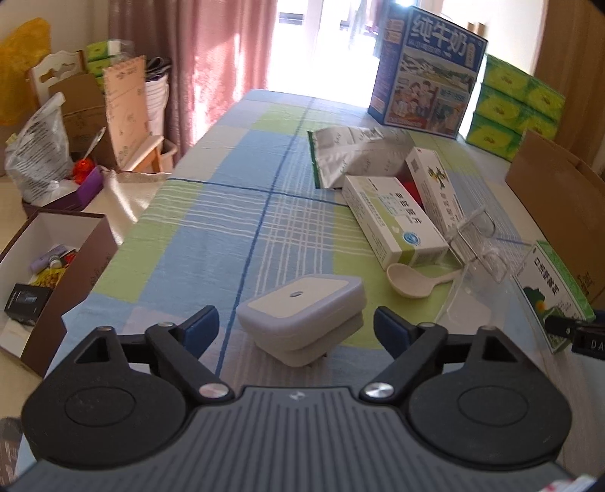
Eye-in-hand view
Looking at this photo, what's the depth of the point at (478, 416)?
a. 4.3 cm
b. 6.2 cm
a

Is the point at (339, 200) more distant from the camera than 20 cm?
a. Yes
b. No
a

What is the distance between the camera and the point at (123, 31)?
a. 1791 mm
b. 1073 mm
b

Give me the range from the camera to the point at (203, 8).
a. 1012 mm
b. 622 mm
a

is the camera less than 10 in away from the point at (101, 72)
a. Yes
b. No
b

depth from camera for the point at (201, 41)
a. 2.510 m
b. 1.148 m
b

